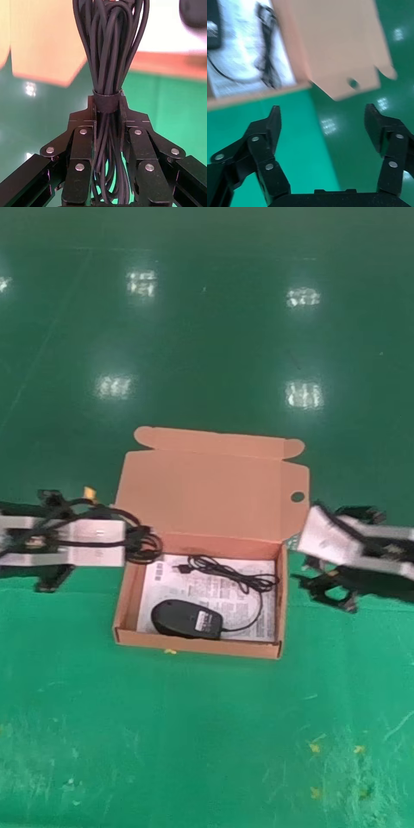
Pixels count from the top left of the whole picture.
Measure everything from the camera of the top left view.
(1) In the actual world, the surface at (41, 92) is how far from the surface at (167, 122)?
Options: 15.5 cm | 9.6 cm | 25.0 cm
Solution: 25.0 cm
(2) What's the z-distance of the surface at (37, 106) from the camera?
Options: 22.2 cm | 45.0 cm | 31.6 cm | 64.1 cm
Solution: 45.0 cm
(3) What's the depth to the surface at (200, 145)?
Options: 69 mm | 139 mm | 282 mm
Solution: 282 mm
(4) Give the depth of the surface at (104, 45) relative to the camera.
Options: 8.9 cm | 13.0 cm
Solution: 13.0 cm
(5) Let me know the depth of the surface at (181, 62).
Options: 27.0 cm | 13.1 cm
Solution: 27.0 cm
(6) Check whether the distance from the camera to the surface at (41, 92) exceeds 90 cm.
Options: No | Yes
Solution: No
